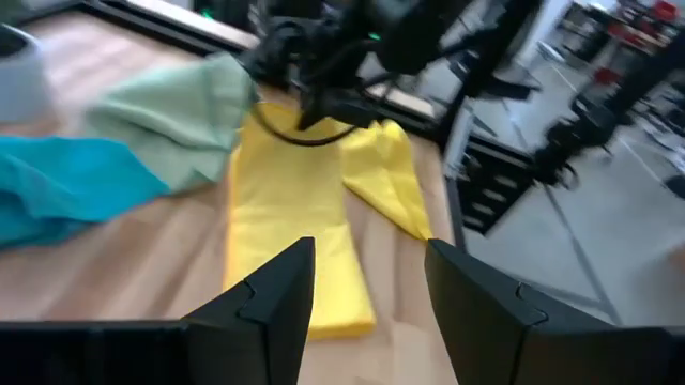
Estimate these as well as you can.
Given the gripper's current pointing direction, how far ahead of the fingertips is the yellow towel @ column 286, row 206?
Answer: 31.4 centimeters.
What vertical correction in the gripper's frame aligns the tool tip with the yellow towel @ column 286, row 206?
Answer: Down: 10.9 centimeters.
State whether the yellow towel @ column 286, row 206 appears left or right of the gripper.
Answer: Left.
